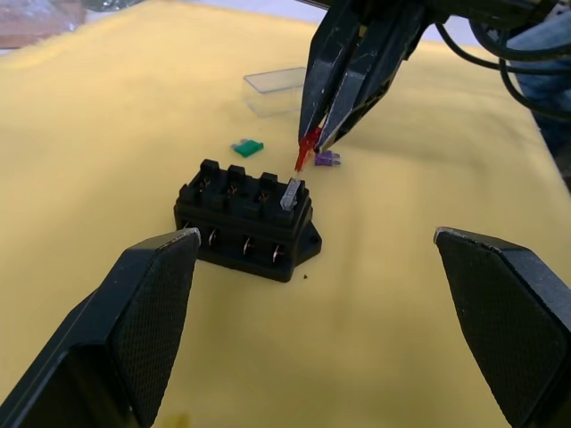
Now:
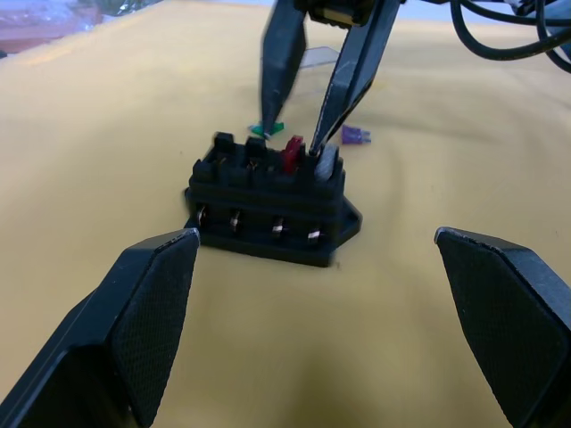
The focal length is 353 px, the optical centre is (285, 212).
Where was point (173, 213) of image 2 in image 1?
[162, 230]
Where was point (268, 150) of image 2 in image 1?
[247, 176]
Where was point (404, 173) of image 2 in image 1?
[367, 195]
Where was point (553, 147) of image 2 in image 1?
[497, 174]
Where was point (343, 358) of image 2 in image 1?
[305, 361]
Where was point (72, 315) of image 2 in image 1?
on the gripper
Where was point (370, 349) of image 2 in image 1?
[327, 353]
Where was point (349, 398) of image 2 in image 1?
[307, 393]
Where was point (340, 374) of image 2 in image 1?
[301, 374]
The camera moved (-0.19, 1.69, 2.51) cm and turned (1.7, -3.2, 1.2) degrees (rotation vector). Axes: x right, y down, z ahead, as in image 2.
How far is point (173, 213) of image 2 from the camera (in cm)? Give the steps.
Same point in image 1: (162, 230)
Lens distortion: small
Without the rotation = (162, 230) rotated by (-1.7, 3.2, -1.2) degrees = (184, 242)
Shift in y = 242 - 213 = 29 px
Pixels from centre = 242 - 212 = 30 px
Depth = (focal length * move down - pixels from centre * move ahead) / shift = (353 * 1.69 - 30 * 2.51) / 29 = (596.57 - 75.3) / 29 = 521.27 / 29 = 18.0 cm
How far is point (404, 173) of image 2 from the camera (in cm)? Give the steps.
Same point in image 1: (367, 195)
Lens distortion: small
Without the rotation = (367, 195) rotated by (-1.7, 3.2, -1.2) degrees = (388, 203)
Shift in y = 203 - 173 = 30 px
Pixels from centre = 203 - 212 = -9 px
Depth = (focal length * move down - pixels from centre * move ahead) / shift = (353 * 1.69 - (-9) * 2.51) / 30 = (596.57 - (-22.59)) / 30 = 619.16 / 30 = 20.6 cm
